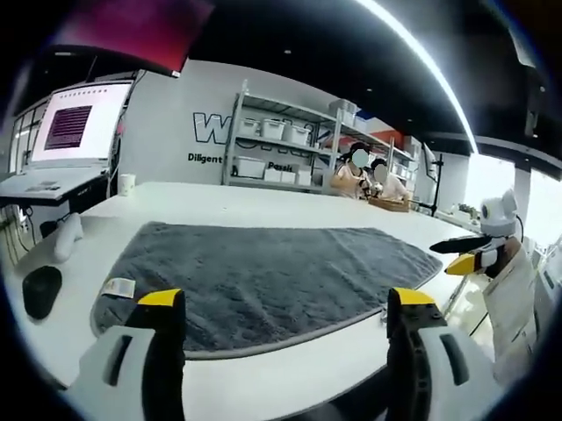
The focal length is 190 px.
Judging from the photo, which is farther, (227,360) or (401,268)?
(401,268)

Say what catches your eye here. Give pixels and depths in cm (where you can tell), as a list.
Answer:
- grey towel [272, 272]: 27.5 cm
- white counter [263, 203]
- small white tag [118, 287]

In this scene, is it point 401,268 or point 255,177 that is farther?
point 255,177

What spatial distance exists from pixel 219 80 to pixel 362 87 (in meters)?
2.475

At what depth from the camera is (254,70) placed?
2412 mm

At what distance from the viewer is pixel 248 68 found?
235.9 centimetres

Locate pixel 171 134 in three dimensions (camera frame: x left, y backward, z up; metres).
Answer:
(1.670, -2.201, 1.117)

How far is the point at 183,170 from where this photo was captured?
7.979 ft

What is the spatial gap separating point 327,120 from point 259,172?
1423 mm

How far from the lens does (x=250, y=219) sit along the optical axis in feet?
1.743

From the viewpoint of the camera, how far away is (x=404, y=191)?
6.700 feet

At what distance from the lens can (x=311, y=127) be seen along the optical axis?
3.142 meters

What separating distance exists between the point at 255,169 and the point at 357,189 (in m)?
1.433

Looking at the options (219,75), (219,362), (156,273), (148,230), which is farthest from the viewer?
(219,75)

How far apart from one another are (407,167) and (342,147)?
2136mm

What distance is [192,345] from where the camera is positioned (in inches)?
4.66

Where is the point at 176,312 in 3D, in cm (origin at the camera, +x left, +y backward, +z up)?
(5.8, -7.5, -5.4)

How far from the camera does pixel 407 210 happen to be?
1.374 meters
